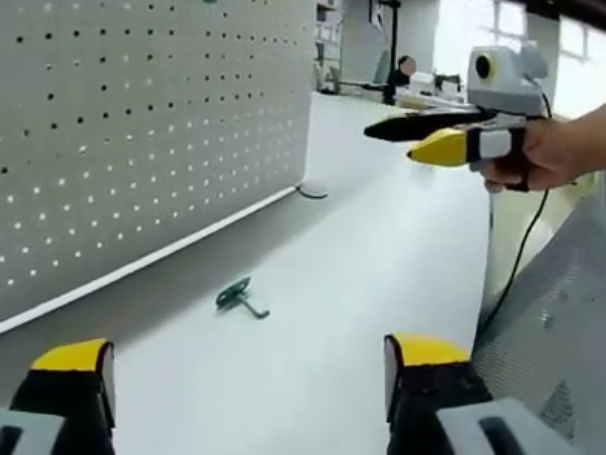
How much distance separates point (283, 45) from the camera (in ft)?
1.38

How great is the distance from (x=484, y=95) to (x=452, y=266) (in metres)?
0.24

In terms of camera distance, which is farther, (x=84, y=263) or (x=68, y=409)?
(x=84, y=263)

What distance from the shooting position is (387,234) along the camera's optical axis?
19.09 inches

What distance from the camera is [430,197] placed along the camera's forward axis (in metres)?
0.64

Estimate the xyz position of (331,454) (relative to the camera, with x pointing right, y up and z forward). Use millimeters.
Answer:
(28, -164, 195)

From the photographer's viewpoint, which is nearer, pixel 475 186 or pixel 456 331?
pixel 456 331

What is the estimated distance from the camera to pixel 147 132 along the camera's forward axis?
0.29 meters

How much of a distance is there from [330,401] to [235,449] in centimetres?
8.3

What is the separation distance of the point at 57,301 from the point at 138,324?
95 mm

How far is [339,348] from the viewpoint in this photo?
0.29m

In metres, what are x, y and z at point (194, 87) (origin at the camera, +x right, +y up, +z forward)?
(-0.116, 0.152, 0.317)

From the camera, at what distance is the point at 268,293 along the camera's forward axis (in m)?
0.34

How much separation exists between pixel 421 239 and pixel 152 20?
45.6cm

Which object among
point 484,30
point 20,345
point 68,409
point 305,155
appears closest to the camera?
point 68,409

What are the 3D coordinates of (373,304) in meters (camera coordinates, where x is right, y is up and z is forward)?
(0.078, -0.084, 0.348)

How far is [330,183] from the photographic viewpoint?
639 mm

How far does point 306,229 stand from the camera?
1.547 ft

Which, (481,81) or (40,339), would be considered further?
(481,81)

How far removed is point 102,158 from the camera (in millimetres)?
256

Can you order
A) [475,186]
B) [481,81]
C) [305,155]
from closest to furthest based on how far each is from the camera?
[481,81], [305,155], [475,186]

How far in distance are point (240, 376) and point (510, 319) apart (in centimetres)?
29.3

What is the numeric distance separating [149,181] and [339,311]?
24.2 cm
